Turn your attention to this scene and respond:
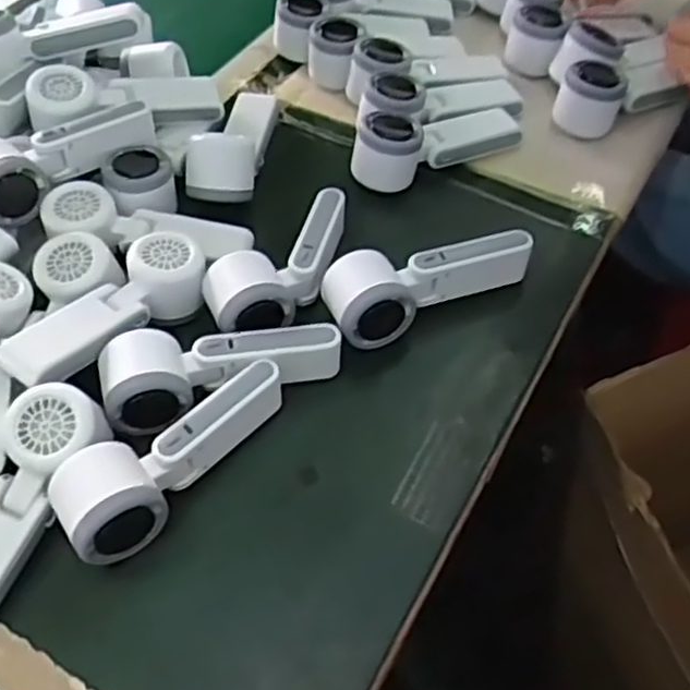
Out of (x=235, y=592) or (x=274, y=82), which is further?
(x=274, y=82)

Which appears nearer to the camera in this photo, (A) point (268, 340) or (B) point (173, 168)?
(A) point (268, 340)

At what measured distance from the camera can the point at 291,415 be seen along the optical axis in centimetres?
53.1

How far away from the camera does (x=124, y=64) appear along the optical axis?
2.404 ft

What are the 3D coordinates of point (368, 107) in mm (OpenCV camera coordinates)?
(22, -219, 688)

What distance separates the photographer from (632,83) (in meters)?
0.708

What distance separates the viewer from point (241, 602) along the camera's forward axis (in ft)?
1.511

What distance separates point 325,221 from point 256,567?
0.903 feet

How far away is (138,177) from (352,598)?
0.383 meters

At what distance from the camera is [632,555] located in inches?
26.27

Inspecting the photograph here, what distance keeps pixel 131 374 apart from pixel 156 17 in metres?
0.749

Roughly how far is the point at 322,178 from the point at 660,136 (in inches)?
12.89

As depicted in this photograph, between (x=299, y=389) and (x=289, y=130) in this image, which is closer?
(x=299, y=389)

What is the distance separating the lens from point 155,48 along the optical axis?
72.9 cm

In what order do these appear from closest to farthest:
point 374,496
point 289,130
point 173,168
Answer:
point 374,496, point 173,168, point 289,130

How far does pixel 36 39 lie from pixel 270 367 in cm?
39.1

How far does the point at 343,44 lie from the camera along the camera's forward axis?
723mm

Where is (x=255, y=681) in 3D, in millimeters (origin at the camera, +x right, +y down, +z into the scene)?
(-51, 193, 431)

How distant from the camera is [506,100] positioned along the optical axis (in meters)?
0.715

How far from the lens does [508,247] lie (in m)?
0.589

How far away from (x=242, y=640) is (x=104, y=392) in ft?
0.609

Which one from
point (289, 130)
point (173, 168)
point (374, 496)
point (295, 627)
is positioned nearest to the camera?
point (295, 627)

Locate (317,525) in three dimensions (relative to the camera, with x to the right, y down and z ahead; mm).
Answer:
(-18, 118, 488)
